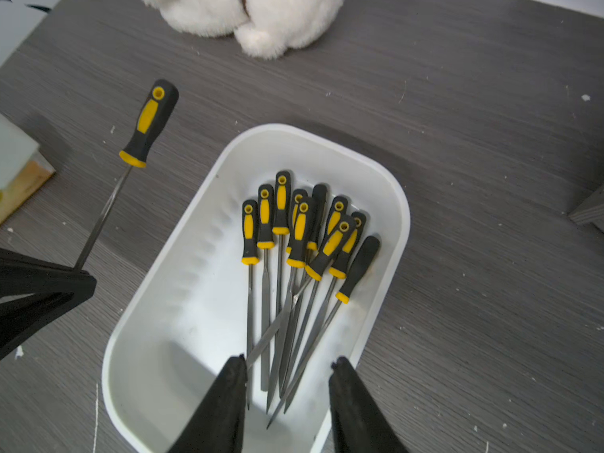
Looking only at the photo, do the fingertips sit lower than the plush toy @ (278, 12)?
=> yes
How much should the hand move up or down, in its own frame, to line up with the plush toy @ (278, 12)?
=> up: 14.1 centimeters
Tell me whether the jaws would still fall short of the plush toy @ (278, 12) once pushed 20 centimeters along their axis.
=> yes
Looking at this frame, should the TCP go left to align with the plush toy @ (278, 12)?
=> yes
